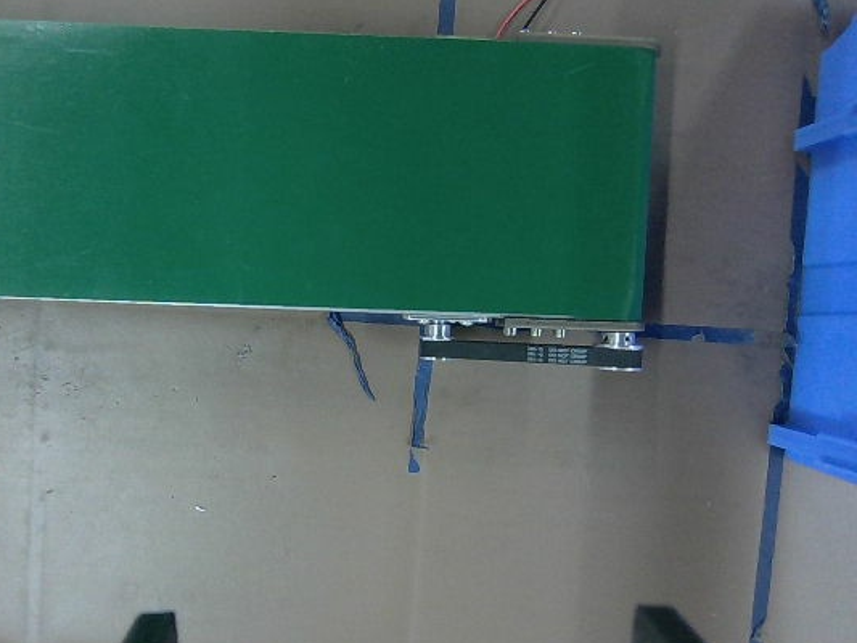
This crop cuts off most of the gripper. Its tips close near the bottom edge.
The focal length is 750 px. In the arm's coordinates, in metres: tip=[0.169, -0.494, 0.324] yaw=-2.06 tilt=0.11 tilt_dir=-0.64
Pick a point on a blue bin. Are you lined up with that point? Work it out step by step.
Blue bin: pixel (815, 436)
Where the gripper would land: (358, 445)
Offset right in the image ≈ 0.270 m
Offset up in the image ≈ 0.003 m
Image right, in the arm's axes = (cos(yaw), sin(yaw)) = (cos(-2.06), sin(-2.06)) = (-0.470, -0.883)
Image up, in the arm's axes = (-sin(yaw), cos(yaw)) = (0.883, -0.470)
Move = offset right · image right + offset up · image up = 0.270 · (-0.470, -0.883) + 0.003 · (0.883, -0.470) = (-0.124, -0.240) m
Goal = tip + move = (0.169, -0.494) + (-0.124, -0.240) = (0.045, -0.734) m
Distance to move = √((-0.124)² + (-0.240)²) = 0.270 m
Lined up (within 0.02 m)? 0.270 ≥ 0.02, so no
